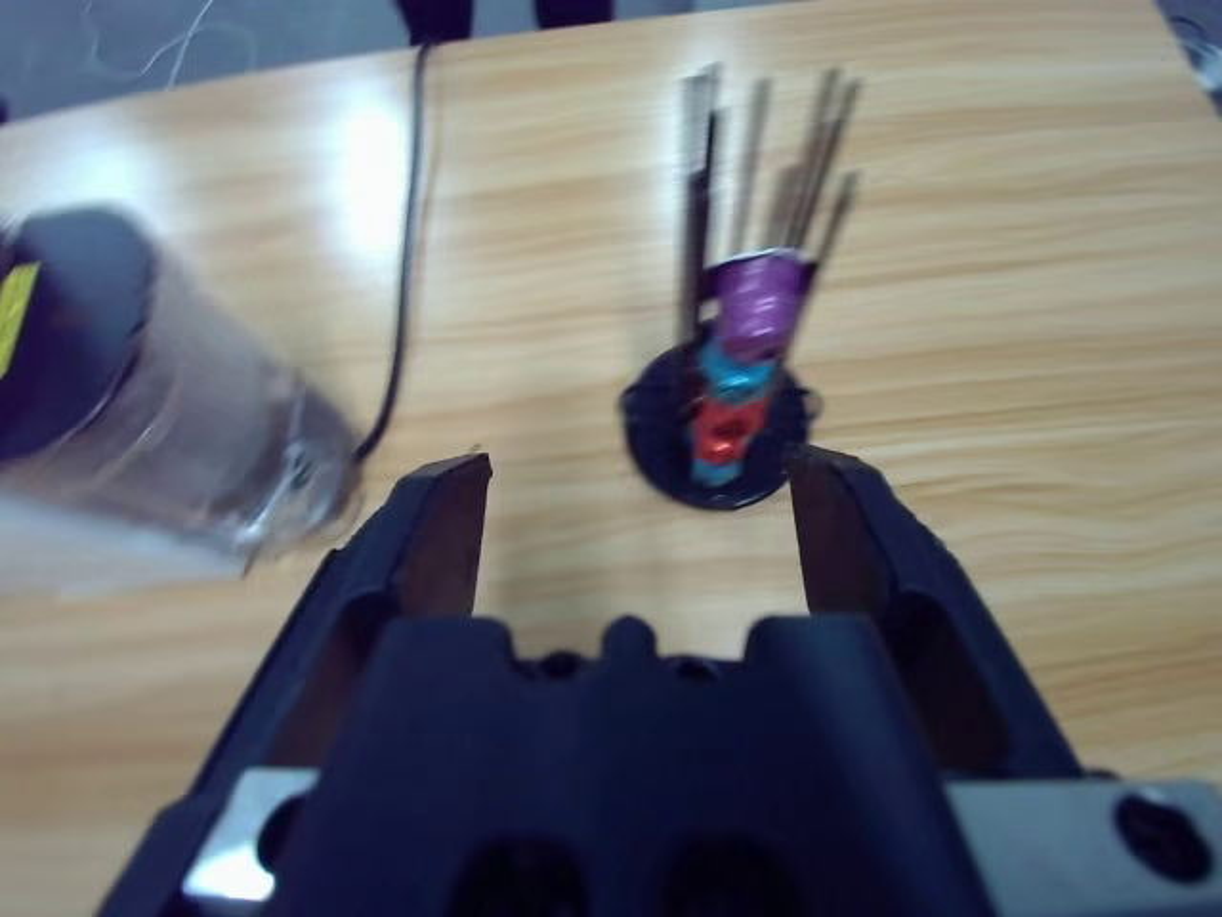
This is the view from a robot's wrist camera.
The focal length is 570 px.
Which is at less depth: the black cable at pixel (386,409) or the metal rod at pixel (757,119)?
The black cable
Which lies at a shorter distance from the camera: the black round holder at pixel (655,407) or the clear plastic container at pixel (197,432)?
The clear plastic container
